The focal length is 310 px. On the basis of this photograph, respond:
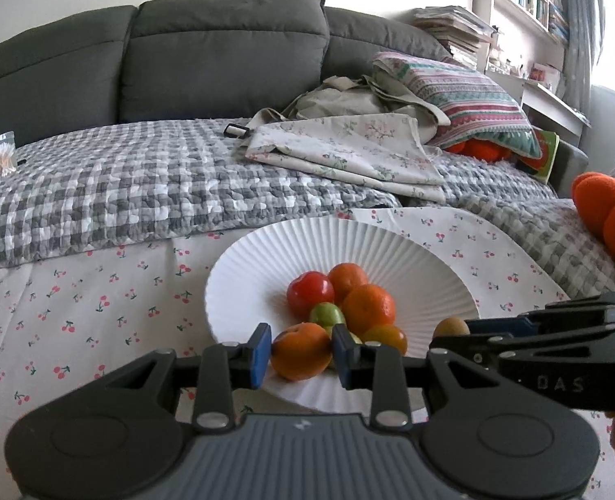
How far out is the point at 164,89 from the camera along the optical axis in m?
0.643

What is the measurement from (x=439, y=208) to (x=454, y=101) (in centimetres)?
31.3

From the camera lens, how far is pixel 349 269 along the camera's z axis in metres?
0.246

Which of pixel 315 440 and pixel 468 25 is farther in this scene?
pixel 468 25

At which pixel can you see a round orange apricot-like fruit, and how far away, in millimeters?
(301, 350), 151 millimeters

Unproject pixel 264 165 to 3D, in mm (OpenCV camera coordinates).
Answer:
(-57, -112, 391)

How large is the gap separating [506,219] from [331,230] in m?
0.267

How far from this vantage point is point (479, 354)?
0.122m

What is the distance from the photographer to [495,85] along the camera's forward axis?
57.2cm

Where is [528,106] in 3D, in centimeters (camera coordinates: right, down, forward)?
(104.3, -68.5, 103.3)

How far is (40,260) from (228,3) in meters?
0.821

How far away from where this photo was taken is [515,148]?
1.890ft

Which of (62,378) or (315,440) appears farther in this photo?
(62,378)

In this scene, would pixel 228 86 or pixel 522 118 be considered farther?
pixel 228 86

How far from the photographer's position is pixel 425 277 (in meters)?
0.263

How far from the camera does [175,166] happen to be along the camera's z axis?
357 mm

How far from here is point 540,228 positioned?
327 mm

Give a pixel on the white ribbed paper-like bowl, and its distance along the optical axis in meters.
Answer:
[408, 254], 0.282 meters

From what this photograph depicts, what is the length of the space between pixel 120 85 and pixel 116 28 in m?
0.199
